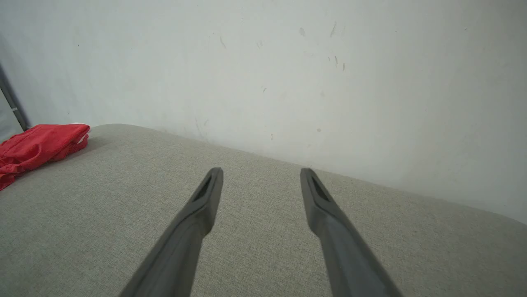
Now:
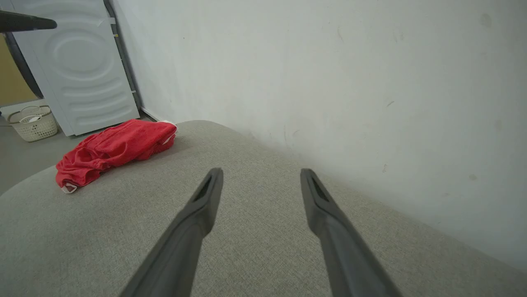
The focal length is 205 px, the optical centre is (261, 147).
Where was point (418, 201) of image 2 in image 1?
[295, 153]
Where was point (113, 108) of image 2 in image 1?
out of view
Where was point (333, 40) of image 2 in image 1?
[219, 46]
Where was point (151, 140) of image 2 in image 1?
[65, 139]
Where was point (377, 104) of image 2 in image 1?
[257, 90]
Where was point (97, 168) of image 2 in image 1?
[11, 172]
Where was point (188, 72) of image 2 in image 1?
[87, 79]
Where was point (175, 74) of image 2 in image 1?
[71, 82]
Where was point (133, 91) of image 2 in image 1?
[14, 109]
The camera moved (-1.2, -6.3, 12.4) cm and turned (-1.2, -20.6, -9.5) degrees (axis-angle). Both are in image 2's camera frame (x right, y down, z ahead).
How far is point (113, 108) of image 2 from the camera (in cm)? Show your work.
Same point in image 1: out of view, so can't triangulate
Estimated depth ~ 142.3 cm
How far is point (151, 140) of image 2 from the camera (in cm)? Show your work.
Same point in image 1: (65, 139)
Lens distortion: too large to triangulate
Estimated depth ~ 39.2 cm
